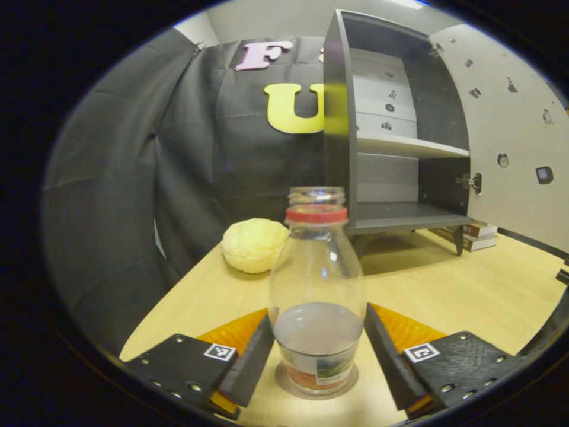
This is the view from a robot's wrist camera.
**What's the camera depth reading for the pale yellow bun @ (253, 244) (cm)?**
39 centimetres

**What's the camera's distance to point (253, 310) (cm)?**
30 centimetres

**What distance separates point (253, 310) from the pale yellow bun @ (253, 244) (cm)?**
15 centimetres

